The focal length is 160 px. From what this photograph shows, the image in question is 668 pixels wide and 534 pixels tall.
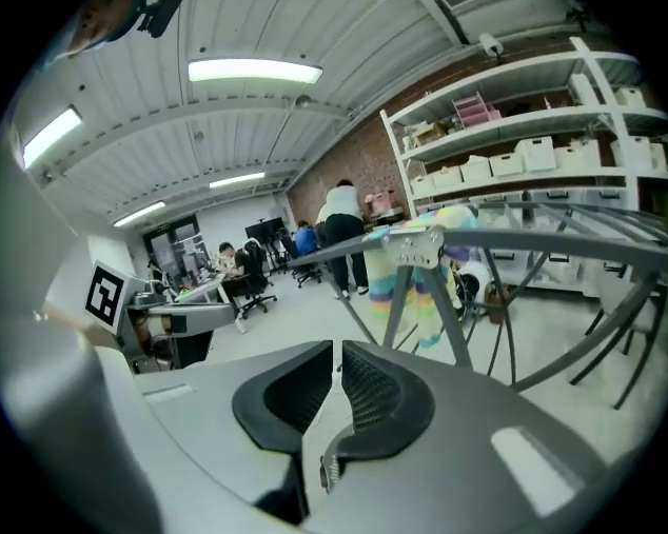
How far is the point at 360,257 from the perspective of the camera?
1.84m

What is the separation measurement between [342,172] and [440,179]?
2.12 meters

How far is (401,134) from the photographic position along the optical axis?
1.66m

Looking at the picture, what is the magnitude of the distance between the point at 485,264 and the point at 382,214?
4.368 ft

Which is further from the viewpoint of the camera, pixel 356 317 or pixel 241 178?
pixel 241 178

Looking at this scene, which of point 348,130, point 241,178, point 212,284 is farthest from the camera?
point 241,178

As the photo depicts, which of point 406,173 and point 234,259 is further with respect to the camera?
point 234,259

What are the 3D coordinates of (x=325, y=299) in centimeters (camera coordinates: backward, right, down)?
(-215.7, -12.3, 44.8)

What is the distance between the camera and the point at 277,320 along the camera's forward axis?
6.415ft

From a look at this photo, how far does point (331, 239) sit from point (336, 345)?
3.442 ft

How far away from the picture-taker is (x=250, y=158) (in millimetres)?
2745

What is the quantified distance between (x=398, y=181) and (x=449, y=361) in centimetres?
223.3

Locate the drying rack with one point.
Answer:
(526, 241)

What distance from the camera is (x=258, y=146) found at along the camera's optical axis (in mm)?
2457

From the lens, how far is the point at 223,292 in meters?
1.65

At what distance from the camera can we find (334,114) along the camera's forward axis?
1.90 m

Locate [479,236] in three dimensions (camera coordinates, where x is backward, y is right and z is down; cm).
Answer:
(-12.8, 15.1, -3.1)

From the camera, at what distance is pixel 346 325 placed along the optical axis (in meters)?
1.47
